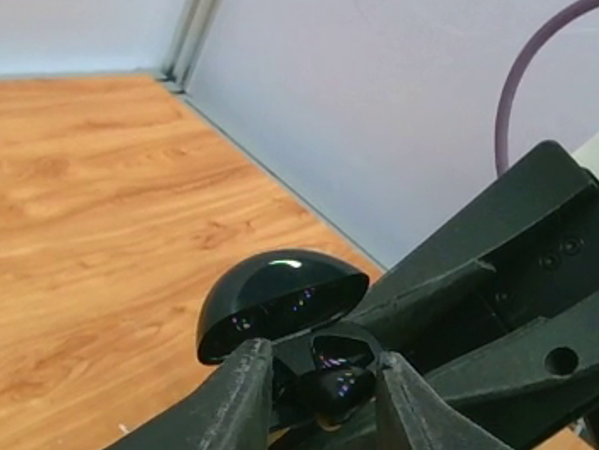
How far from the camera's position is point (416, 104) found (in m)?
0.780

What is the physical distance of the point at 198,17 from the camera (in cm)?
90.4

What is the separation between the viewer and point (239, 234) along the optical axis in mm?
672

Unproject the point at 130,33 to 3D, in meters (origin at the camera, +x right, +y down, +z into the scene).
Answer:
(-0.211, -0.237, 0.857)

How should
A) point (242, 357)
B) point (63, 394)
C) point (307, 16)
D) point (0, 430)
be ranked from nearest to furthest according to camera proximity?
point (242, 357), point (0, 430), point (63, 394), point (307, 16)

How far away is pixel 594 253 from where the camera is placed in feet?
0.664

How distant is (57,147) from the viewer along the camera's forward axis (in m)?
0.655

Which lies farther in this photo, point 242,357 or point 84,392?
point 84,392

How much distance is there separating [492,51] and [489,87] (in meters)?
0.037

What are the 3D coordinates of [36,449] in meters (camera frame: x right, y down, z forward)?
(-0.158, 0.134, 0.392)

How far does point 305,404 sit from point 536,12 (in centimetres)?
63.8

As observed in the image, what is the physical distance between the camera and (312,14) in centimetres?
83.1

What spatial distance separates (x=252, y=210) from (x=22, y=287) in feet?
0.927

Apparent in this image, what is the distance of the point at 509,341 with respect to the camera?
18.0cm

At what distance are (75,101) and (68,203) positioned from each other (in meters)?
0.189

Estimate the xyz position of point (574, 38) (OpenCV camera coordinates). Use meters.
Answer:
(0.275, -0.186, 0.670)

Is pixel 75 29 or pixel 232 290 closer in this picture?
pixel 232 290

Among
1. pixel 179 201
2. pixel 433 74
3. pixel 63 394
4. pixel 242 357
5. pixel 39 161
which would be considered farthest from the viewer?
pixel 433 74

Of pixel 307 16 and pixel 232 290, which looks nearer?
pixel 232 290

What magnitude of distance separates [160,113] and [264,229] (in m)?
0.213

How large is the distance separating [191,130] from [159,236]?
8.87 inches

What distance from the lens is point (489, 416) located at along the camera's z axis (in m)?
0.184

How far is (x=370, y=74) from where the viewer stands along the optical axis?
0.804m
